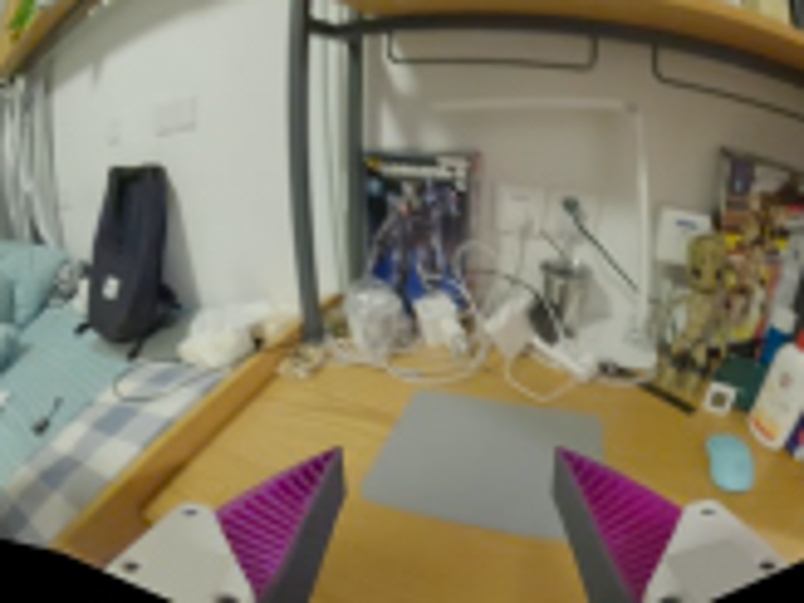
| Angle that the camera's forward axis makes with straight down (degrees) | 63 |
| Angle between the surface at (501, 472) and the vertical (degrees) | 90 |
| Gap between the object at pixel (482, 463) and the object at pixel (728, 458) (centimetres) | 14 |
